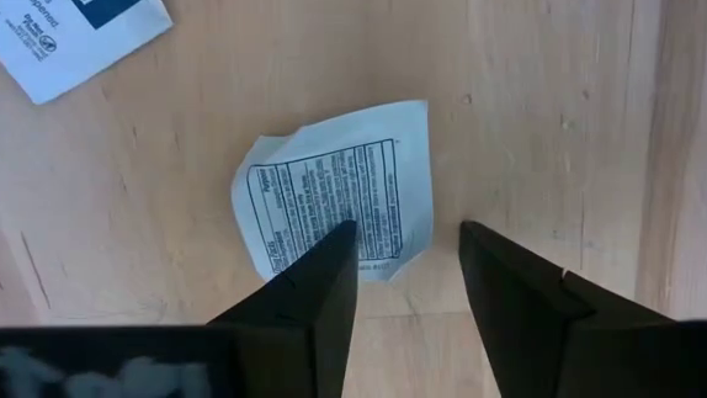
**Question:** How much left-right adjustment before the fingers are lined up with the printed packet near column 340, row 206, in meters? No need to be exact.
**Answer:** 0.02 meters to the left

